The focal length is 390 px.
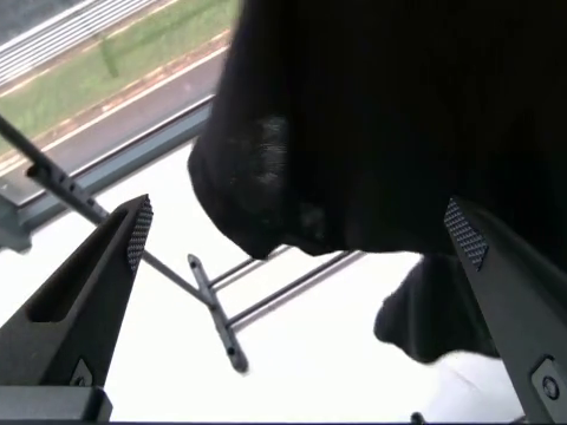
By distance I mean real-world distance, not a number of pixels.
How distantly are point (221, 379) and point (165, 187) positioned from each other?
26.07 inches

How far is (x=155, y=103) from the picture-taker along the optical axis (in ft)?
4.438

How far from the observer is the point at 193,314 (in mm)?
1120

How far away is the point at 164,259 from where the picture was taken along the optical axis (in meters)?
1.198

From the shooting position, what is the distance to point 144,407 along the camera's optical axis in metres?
1.020

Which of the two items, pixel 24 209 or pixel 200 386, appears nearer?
pixel 200 386

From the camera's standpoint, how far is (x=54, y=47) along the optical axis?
1.076 m

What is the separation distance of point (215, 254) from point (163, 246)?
0.605ft

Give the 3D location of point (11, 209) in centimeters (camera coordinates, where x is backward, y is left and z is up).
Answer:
(-135.7, 99.9, 1.0)

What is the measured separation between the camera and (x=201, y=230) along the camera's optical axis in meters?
1.222

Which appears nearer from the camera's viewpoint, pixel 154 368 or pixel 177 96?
pixel 154 368

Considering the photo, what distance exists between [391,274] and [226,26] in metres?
0.947

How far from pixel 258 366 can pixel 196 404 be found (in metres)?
0.189

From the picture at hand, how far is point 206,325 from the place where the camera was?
1097 millimetres

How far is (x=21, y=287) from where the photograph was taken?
128.1 cm

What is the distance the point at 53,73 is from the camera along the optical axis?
1.128 m

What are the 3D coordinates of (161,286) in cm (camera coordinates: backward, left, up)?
(-117.8, 38.1, -23.1)

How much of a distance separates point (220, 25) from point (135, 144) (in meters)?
0.512

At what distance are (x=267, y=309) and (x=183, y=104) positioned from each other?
810 millimetres

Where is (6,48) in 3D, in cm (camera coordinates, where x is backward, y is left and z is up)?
(-102.4, 76.7, 45.3)
